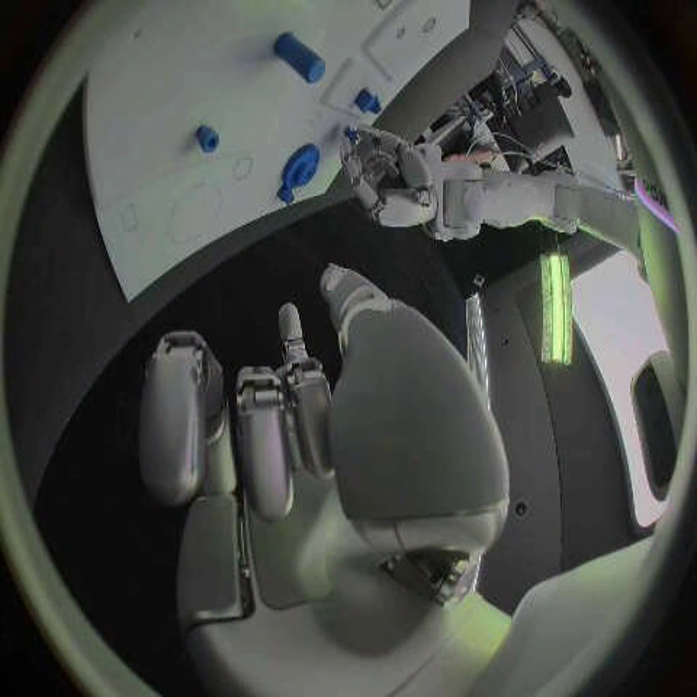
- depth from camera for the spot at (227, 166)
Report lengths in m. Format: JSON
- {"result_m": 0.134}
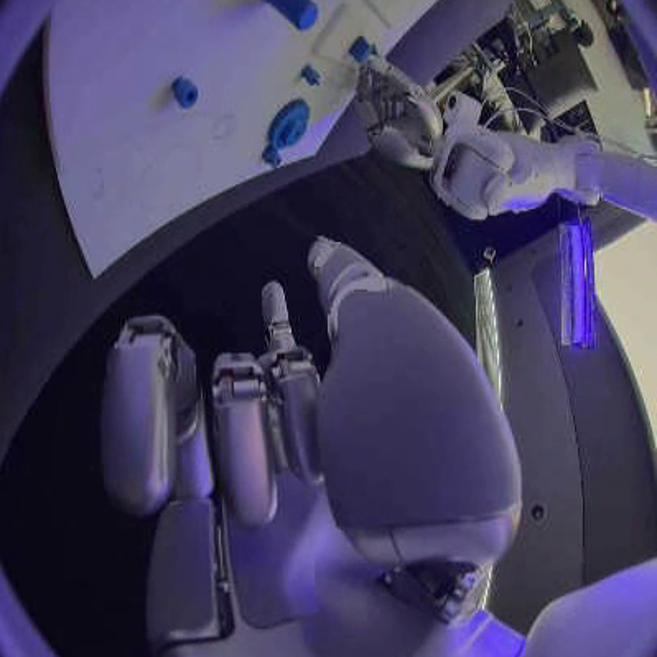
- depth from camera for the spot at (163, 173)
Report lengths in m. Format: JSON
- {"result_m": 0.141}
